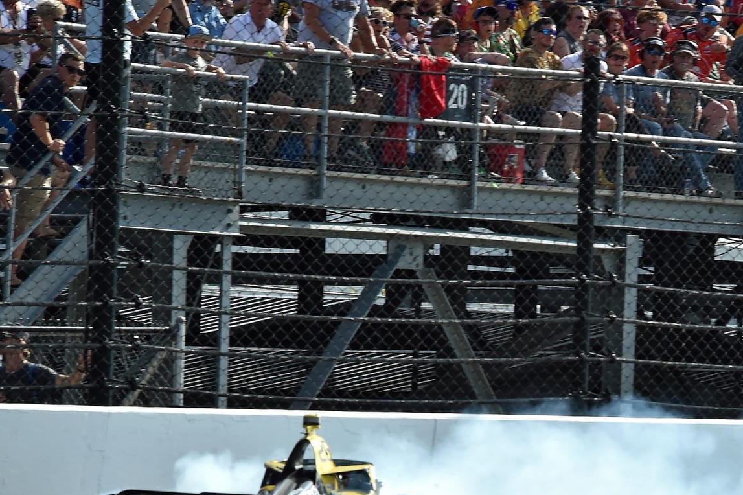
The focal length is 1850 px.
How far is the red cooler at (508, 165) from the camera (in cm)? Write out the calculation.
Edges: (507, 142), (508, 183)
True size: about 29.9 cm
Apparent size = sqrt((508 - 507)^2 + (183 - 142)^2) = 41 px
Distance = focal length * true size / apparent size = 1850 * 29.9 / 41 = 1349.1 cm
